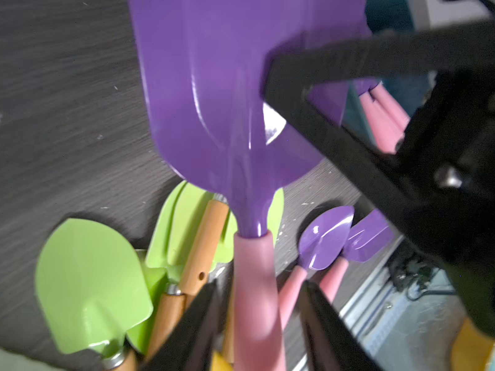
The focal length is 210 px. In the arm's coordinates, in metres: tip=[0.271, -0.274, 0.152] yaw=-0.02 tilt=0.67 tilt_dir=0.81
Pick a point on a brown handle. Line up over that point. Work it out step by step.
Brown handle: at (193, 279)
Going straight down, the gripper lands at: (255, 295)
Offset right in the picture ≈ -0.008 m
Offset up in the picture ≈ -0.028 m, after correcting for the viewing angle (in raw pixels, the point is above the landing spot)
Picture right, in the arm's axes = (cos(yaw), sin(yaw)) = (cos(-0.02), sin(-0.02)) = (1.000, -0.020)
Picture up, in the arm's axes = (-sin(yaw), cos(yaw)) = (0.020, 1.000)
Move = offset right × picture right + offset up × picture up = -0.008 × (1.000, -0.020) + (-0.028) × (0.020, 1.000) = (-0.009, -0.028) m
Target = tip + move = (0.271, -0.274) + (-0.009, -0.028) = (0.262, -0.302) m
Length of the move = √((-0.009)² + (-0.028)²) = 0.029 m
Already lined up (within 0.02 m)? 0.029 ≥ 0.02, so no
